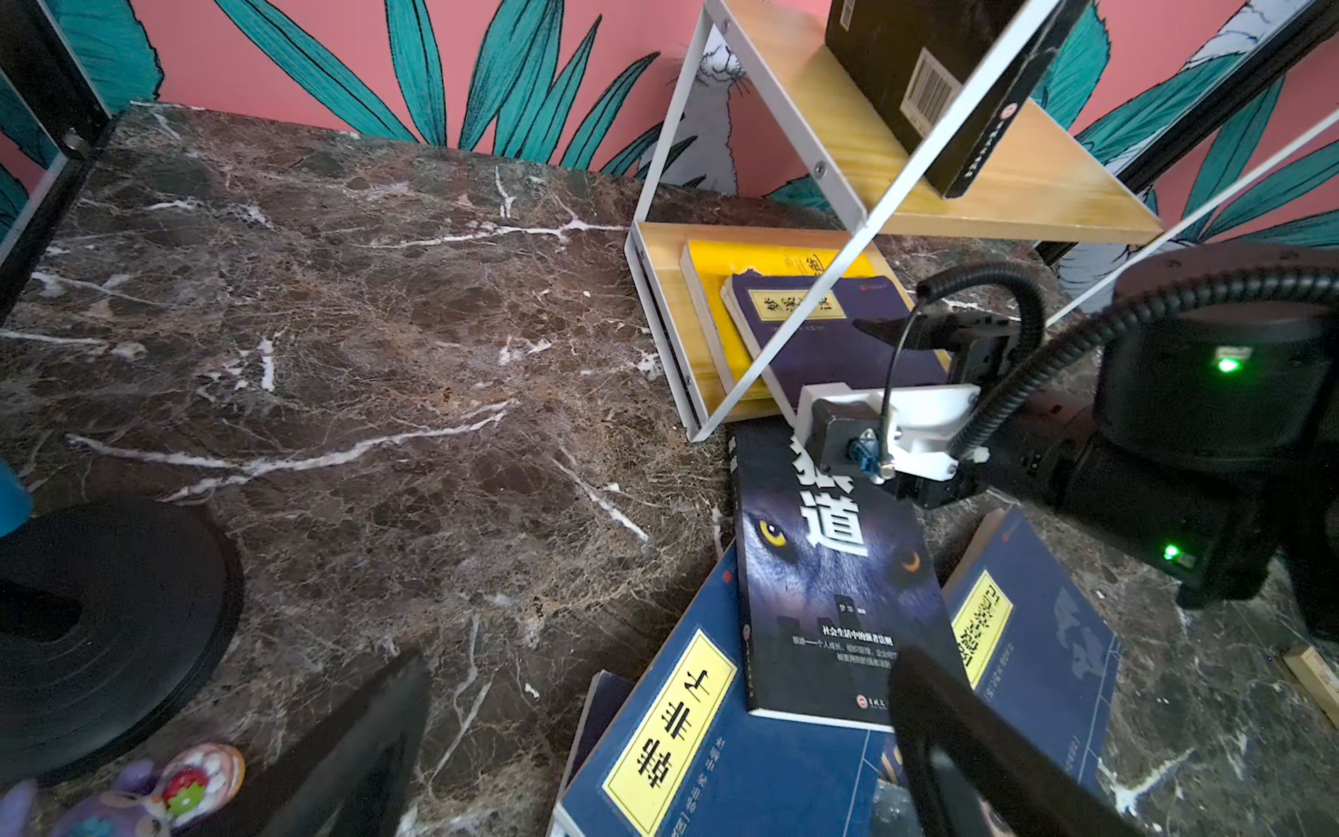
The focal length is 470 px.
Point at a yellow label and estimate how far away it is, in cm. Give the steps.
Position in the image: (644, 780)
Opposite edges: (644, 716), (697, 748)
Span in pixels = sqrt((697 - 644)**2 + (748 - 716)**2) = 62 px
Real span ~ 3.1 cm
Distance from the camera = focal length * real span / span in pixels = 470 * 3.1 / 62 = 23.5 cm
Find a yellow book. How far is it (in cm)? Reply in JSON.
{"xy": [713, 259], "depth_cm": 40.6}
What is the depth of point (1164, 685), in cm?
39.3
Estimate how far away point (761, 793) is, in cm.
23.3
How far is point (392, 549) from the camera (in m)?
0.275
